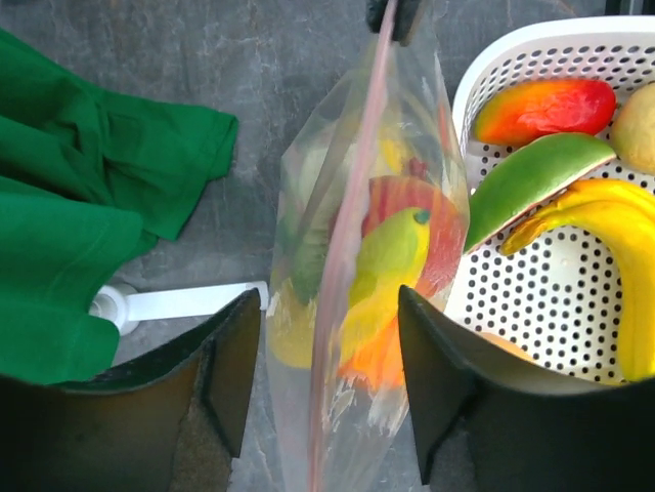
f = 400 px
Measure how much further back the spot at <183, 268> is relative to the spot at <506, 343>.
A. 10.7 cm B. 7.5 cm C. 15.2 cm D. 5.2 cm
A
Find which of the spot at <472, 283> and the spot at <44, 169> lies farther from the camera.
A. the spot at <44, 169> B. the spot at <472, 283>
B
Which one is closer up, the spot at <457, 100> or the spot at <207, 444>?
A. the spot at <207, 444> B. the spot at <457, 100>
A
How far apart are the spot at <506, 343> and the spot at <207, 444> in real space, point to point?
A. 109.5 cm B. 58.0 cm C. 30.8 cm
C
Depth to the spot at <613, 242>, please.
A. 5.9 cm B. 18.1 cm C. 10.4 cm D. 31.7 cm
D
